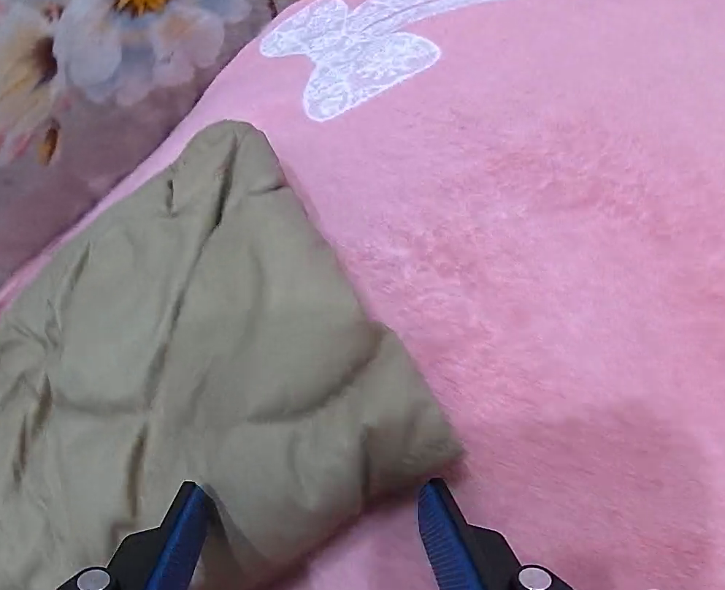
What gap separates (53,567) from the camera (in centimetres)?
13.2

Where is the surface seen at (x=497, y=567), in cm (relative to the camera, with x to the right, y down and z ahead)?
(2.8, 5.2, 7.5)

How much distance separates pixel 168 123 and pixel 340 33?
0.243 m

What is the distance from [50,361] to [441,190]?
22.3 cm

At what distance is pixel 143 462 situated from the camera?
0.149 meters

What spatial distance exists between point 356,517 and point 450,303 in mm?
78

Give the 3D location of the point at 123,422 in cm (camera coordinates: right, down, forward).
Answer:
(-9.8, 5.0, 16.1)

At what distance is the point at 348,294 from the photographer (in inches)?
6.03

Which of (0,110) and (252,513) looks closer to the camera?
(252,513)

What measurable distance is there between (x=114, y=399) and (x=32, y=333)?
4.99 inches

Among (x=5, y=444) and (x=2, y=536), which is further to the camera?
(x=5, y=444)

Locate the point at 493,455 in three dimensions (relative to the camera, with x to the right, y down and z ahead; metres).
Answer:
(0.038, 0.043, 0.117)

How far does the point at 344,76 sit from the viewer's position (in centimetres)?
31.6

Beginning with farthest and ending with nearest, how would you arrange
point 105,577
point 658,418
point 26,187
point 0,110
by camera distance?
point 26,187 > point 0,110 > point 658,418 > point 105,577

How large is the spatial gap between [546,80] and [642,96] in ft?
0.178

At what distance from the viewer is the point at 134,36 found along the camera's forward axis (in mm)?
389

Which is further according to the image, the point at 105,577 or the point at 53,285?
the point at 53,285

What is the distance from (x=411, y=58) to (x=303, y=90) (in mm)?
92

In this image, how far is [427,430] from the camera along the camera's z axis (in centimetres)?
11.7

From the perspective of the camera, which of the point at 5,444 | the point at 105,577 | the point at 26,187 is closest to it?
the point at 105,577

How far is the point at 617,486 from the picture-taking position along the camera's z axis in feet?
0.312

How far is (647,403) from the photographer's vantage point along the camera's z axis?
10.4cm

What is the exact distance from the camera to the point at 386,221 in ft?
0.650
